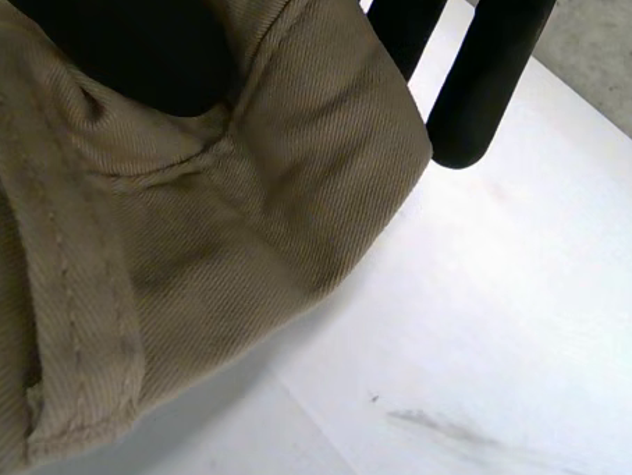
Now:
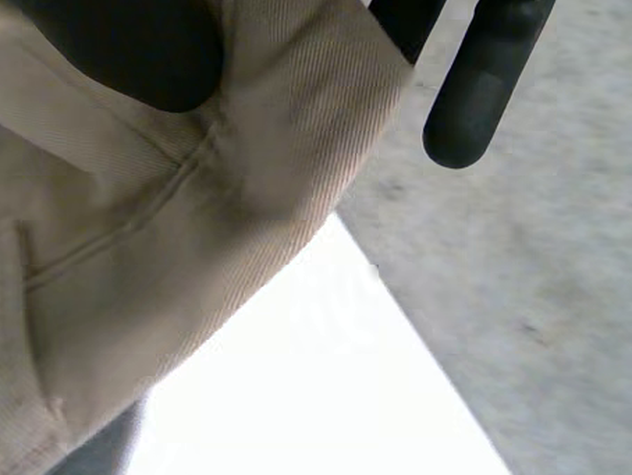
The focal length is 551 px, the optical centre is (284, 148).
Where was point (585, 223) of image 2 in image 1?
out of view
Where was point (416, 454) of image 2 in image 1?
out of view
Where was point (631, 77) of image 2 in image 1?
out of view
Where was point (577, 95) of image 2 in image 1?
out of view
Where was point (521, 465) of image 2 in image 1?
out of view
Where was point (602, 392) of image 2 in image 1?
out of view
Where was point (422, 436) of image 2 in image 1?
out of view
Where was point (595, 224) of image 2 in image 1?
out of view
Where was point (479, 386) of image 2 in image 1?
out of view
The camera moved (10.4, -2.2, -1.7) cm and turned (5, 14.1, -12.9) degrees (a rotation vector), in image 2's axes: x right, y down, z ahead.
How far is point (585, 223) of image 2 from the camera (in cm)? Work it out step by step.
Same point in image 1: out of view, so can't triangulate
Depth ~ 55.1 cm
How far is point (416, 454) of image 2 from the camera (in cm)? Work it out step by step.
Same point in image 1: out of view, so can't triangulate
Depth ~ 46.0 cm
